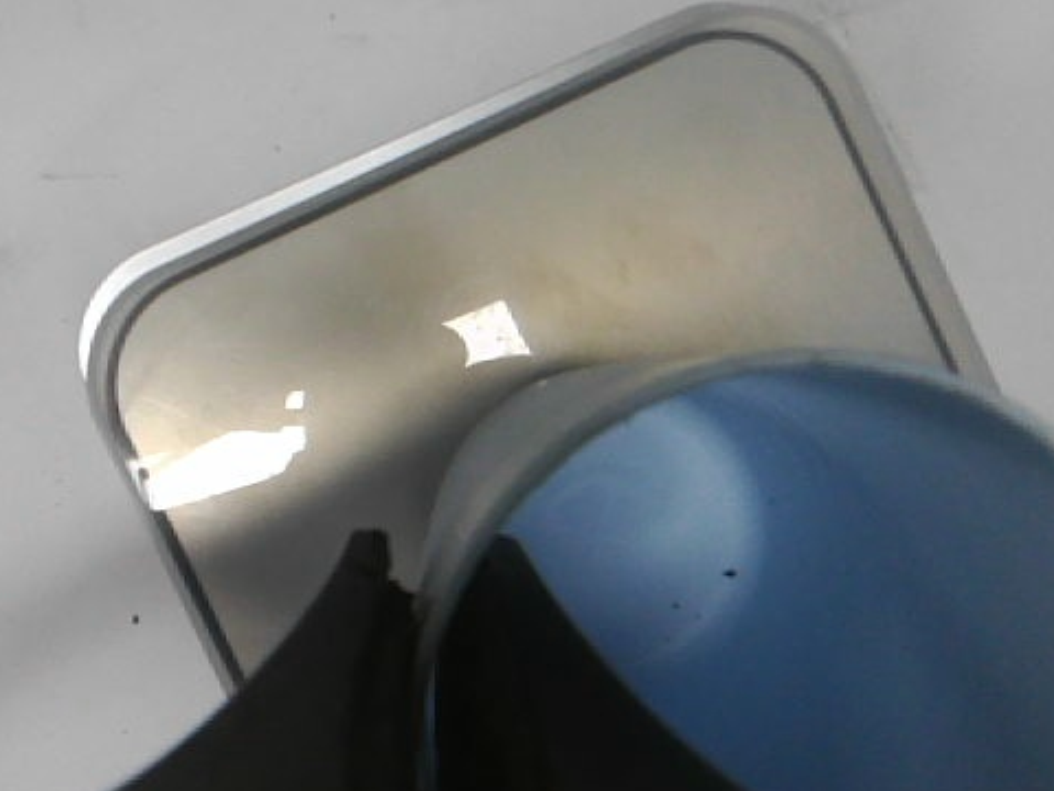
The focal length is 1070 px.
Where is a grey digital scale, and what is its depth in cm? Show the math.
Location: (688, 192)
Opposite edges: (138, 496), (897, 171)
Span in pixels = sqrt((897 - 138)^2 + (496 - 171)^2) = 826 px
Physical span ≈ 14.1 cm
Depth = focal length * physical span / span in pixels = 1070 * 14.1 / 826 = 18.3 cm
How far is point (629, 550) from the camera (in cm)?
19.6
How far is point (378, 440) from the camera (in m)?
0.179
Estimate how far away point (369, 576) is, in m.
0.115
